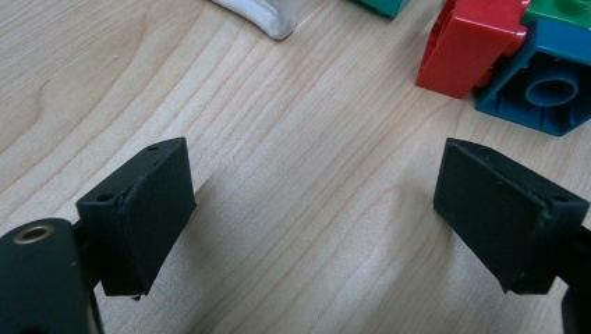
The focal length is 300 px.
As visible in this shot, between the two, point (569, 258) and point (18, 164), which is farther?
point (18, 164)

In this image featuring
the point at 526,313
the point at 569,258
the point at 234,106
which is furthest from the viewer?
the point at 234,106

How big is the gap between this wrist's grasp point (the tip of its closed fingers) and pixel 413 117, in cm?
4.2

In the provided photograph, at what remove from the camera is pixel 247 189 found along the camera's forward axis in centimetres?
10.2

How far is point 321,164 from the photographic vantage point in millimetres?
106

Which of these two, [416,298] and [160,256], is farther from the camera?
[416,298]

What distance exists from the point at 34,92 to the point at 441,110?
157 millimetres

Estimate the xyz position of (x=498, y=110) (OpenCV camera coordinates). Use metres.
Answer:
(0.076, -0.021, 0.112)

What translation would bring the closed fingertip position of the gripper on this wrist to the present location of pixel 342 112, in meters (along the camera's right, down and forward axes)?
(0.013, -0.016, 0.007)

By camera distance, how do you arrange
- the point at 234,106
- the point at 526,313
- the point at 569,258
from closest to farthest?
the point at 569,258 → the point at 526,313 → the point at 234,106

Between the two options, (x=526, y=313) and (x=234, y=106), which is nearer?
(x=526, y=313)

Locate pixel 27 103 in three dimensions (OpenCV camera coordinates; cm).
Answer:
(-10.2, -2.4, 11.4)

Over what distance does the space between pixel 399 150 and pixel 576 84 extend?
0.056 meters

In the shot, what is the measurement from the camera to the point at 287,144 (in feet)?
0.356

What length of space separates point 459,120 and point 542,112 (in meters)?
0.031

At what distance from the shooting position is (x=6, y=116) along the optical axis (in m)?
0.112

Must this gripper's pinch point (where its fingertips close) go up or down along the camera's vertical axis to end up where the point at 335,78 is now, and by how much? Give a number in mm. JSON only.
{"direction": "up", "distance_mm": 31}

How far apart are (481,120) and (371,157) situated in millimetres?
46

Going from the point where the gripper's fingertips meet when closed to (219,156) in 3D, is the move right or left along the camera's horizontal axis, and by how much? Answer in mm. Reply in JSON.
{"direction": "left", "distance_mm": 31}

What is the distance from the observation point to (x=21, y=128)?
110 millimetres

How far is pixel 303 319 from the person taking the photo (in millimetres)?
86

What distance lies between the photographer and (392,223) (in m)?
0.098

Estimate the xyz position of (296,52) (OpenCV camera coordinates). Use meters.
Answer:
(0.000, -0.048, 0.125)

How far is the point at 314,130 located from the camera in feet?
0.364

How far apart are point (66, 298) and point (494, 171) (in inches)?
3.12

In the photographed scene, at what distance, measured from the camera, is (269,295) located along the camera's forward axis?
89 millimetres
